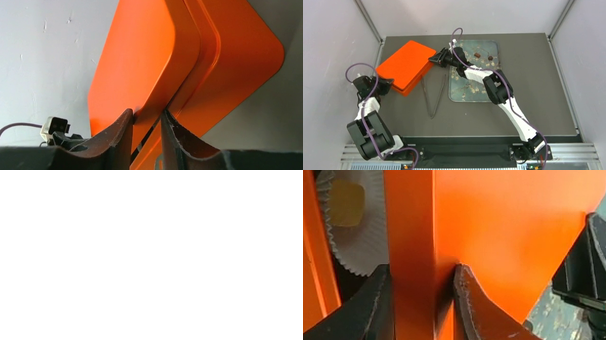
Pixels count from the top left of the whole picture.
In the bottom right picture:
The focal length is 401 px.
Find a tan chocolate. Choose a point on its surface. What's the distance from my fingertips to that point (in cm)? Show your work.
Where the fingertips would meet: at (422, 275), depth ≈ 14.9 cm
Tan chocolate: at (348, 203), depth ≈ 22.7 cm
Forward = object depth − fingertip depth = 22.7 − 14.9 = 7.8 cm
Right of the fingertips ≈ -4.1 cm
Down from the fingertips ≈ -3.1 cm
Straight-line distance = √(forward² + right² + down²) = √(7.8² + (-4.1)² + (-3.1)²) = 9.3 cm
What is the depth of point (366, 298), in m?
0.110
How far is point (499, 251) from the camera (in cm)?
17.3
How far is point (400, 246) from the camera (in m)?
0.129
